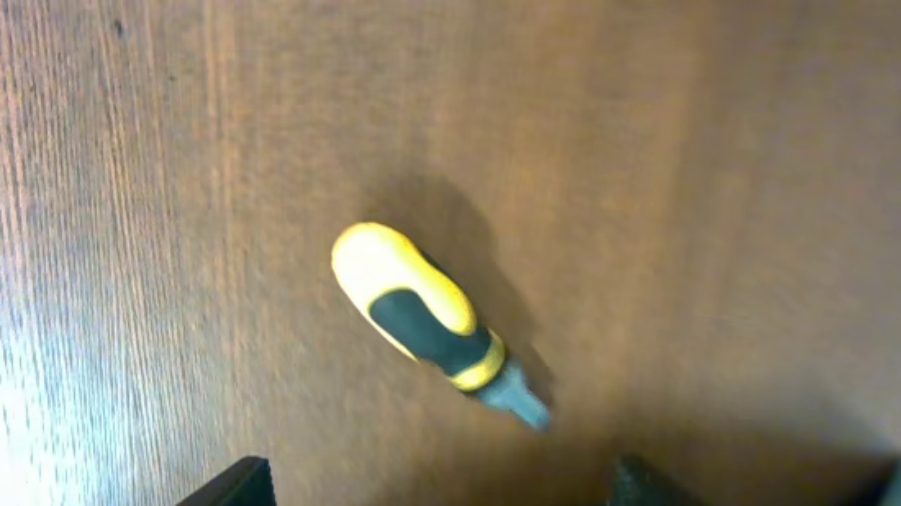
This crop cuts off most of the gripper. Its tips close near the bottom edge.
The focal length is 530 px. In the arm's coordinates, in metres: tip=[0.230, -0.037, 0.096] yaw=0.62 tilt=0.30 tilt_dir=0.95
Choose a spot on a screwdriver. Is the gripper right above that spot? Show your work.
Screwdriver: at (405, 295)
Going straight down, the gripper lands at: (373, 317)
Error right in the image: about 0.009 m
Error up in the image: about 0.008 m
Image right, in the arm's axes = (cos(yaw), sin(yaw)) = (cos(0.62), sin(0.62)) = (0.814, 0.581)
Image up, in the arm's axes = (-sin(yaw), cos(yaw)) = (-0.581, 0.814)
Move = error right * image right + error up * image up = 0.009 * (0.814, 0.581) + 0.008 * (-0.581, 0.814) = (0.003, 0.012) m
Target = tip + move = (0.230, -0.037) + (0.003, 0.012) = (0.233, -0.025) m
Length of the move = sqrt(0.003^2 + 0.012^2) = 0.012 m
Lined up (within 0.02 m)? 0.012 < 0.02, so yes
